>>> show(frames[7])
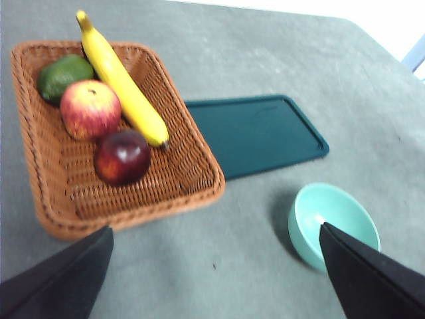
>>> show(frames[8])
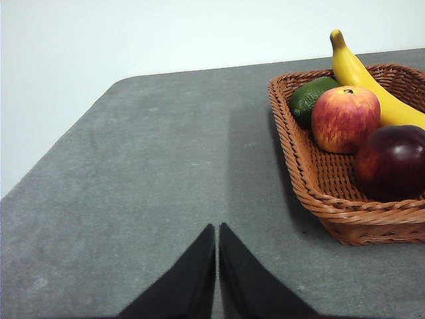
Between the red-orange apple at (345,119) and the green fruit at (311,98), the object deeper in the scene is the green fruit.
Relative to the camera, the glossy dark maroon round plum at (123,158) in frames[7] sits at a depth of 0.329 m.
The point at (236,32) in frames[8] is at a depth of 0.668 m.
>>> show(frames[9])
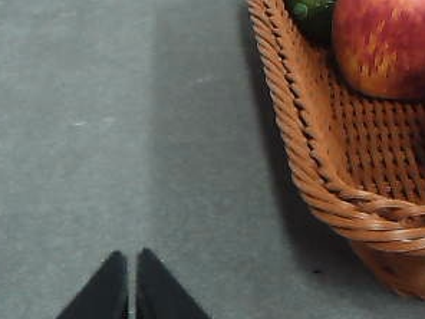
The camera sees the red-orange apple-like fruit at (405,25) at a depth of 0.316 m.
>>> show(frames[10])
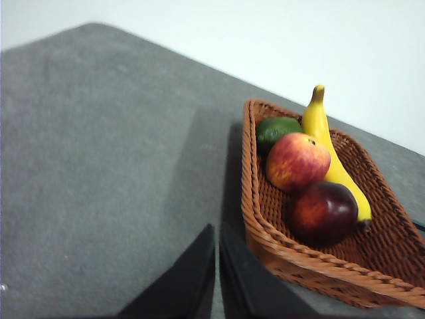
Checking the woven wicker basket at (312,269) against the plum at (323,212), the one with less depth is the woven wicker basket.
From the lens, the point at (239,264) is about 0.088 m away.
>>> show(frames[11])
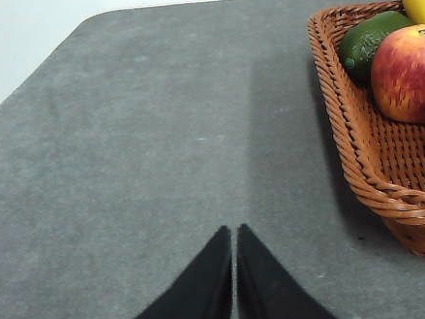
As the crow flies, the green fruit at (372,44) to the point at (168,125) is 0.191 m.
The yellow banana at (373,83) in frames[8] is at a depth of 0.367 m.
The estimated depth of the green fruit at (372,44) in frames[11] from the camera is 0.357 m.
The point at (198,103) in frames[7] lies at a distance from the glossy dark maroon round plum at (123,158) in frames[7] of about 0.228 m.
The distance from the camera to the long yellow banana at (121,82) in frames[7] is 0.413 m.
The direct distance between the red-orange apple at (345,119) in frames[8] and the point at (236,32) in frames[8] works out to 0.442 m.
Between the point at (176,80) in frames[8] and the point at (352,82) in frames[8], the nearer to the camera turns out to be the point at (352,82) in frames[8].
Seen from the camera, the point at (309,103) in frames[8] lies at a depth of 0.368 m.
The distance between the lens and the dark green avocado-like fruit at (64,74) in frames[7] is 0.383 m.
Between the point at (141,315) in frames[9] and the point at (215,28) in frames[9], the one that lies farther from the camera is the point at (215,28) in frames[9].
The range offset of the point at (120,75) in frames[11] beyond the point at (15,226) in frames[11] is 0.186 m.
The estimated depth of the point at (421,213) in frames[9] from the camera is 0.213 m.
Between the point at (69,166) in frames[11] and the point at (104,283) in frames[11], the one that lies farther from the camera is the point at (69,166) in frames[11].
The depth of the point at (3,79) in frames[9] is 0.414 m.
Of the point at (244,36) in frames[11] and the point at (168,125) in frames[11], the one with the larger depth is the point at (244,36) in frames[11].
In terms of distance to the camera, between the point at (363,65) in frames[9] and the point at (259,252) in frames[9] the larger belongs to the point at (363,65) in frames[9].
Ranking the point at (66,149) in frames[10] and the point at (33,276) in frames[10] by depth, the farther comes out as the point at (66,149) in frames[10].
